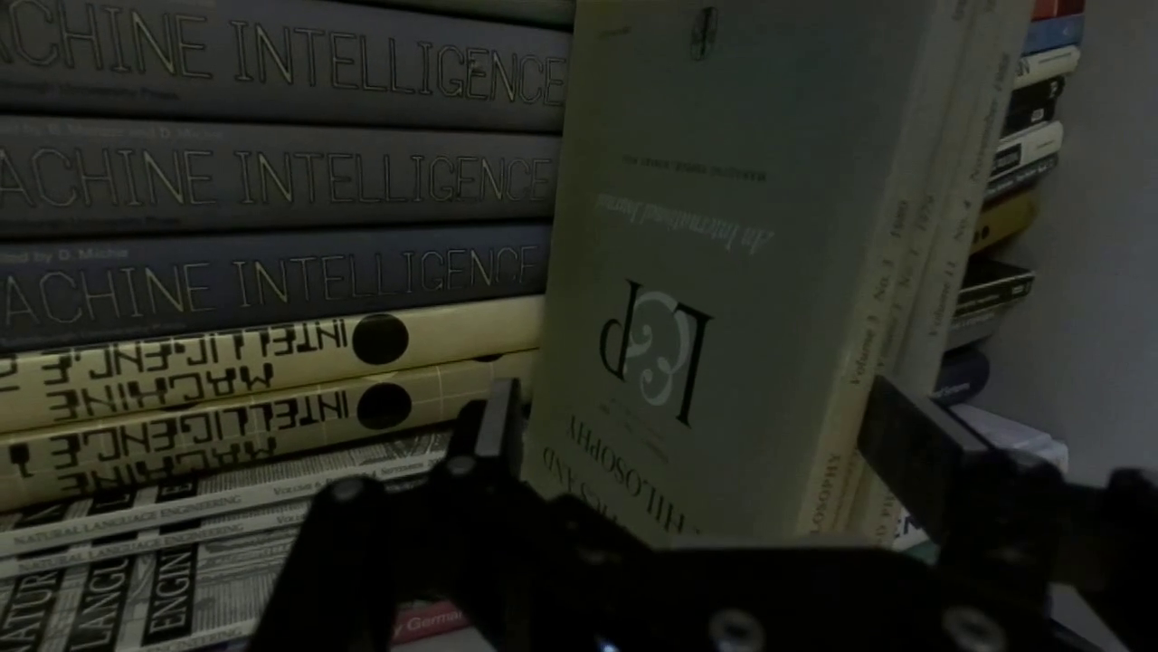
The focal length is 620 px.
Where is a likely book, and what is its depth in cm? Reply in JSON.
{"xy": [127, 288], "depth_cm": 22.0}
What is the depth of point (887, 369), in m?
0.152
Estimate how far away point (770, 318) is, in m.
0.168
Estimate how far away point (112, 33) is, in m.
0.196
